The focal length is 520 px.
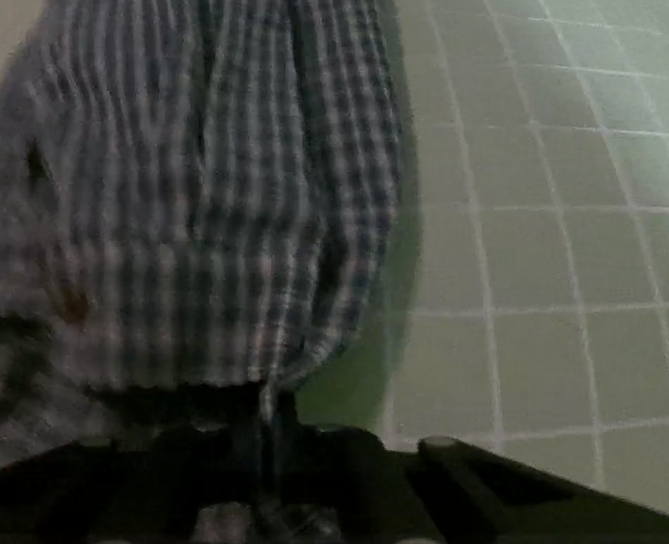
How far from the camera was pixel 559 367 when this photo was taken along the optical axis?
0.18 meters

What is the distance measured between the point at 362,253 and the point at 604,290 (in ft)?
0.33

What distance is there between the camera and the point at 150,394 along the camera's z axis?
0.16m

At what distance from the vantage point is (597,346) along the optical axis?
0.18 meters

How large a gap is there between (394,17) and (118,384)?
24.9 centimetres

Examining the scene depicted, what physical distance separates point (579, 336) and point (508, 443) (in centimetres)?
5.0

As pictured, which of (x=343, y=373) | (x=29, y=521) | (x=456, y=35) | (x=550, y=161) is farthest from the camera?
(x=456, y=35)

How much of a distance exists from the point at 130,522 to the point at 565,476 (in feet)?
0.49

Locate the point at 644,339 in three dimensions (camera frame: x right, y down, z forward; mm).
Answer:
(122, 25, 179)

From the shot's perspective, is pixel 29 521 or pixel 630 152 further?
pixel 630 152

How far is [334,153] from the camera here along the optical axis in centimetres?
21.3

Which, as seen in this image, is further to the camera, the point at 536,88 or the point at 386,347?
the point at 536,88

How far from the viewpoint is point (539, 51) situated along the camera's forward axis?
26.3 cm

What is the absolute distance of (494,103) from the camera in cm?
24.3

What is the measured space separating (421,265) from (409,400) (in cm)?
5.3

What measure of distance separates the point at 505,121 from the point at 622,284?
0.312 ft

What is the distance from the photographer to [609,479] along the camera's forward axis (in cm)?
15.4

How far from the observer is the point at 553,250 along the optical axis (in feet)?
0.66

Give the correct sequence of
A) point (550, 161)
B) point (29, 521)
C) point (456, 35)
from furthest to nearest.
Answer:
point (456, 35) > point (550, 161) > point (29, 521)

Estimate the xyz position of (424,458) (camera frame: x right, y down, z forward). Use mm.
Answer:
(16, 32, 85)

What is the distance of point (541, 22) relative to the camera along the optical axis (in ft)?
0.91

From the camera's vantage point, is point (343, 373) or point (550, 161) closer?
point (343, 373)

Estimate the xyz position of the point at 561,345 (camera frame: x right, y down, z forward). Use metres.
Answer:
(0.085, 0.026, 0.181)
